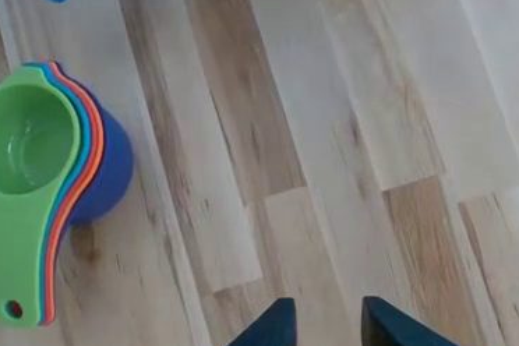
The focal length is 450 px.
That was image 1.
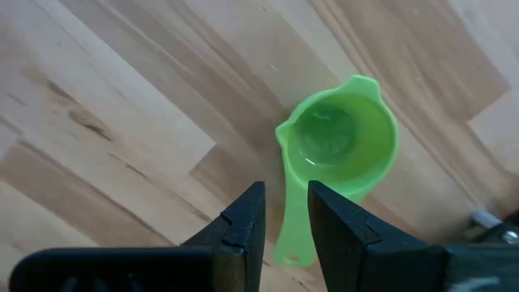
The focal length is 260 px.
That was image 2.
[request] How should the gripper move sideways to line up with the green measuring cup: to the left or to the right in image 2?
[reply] Right
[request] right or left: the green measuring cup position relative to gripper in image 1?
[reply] Left
